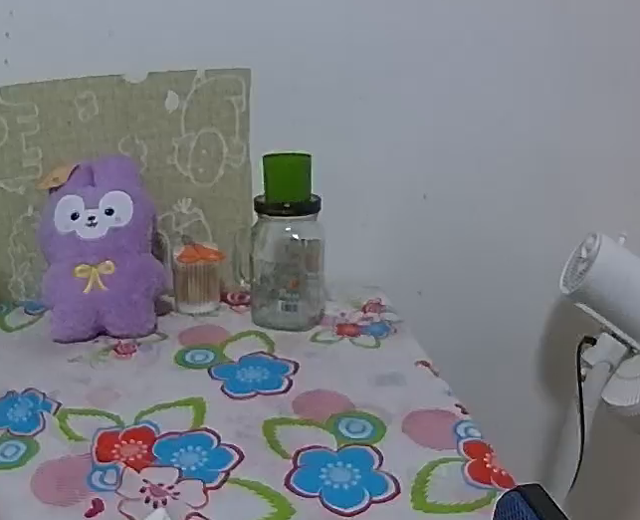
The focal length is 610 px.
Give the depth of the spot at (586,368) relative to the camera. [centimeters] roughly 75.2 centimetres
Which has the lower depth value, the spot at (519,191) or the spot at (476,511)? the spot at (476,511)
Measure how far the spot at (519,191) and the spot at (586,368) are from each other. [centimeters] roughly 25.7 centimetres
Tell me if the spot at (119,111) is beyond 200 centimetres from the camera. no
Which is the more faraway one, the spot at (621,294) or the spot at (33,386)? the spot at (621,294)
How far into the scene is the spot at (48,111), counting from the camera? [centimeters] roughly 68.9 centimetres
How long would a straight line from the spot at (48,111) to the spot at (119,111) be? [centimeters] roughly 9.1 centimetres
